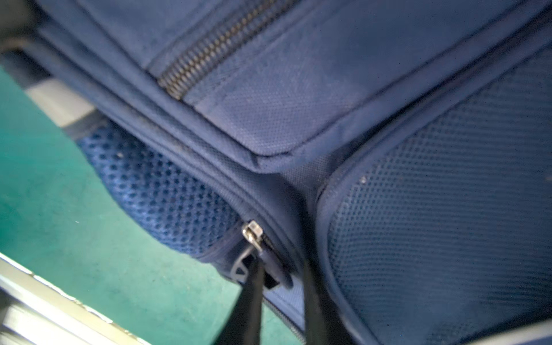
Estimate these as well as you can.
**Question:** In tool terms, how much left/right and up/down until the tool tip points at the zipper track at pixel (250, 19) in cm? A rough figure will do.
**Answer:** 1 cm left and 10 cm up

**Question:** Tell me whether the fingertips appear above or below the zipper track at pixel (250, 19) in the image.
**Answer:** below

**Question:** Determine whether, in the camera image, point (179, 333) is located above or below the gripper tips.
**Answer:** below

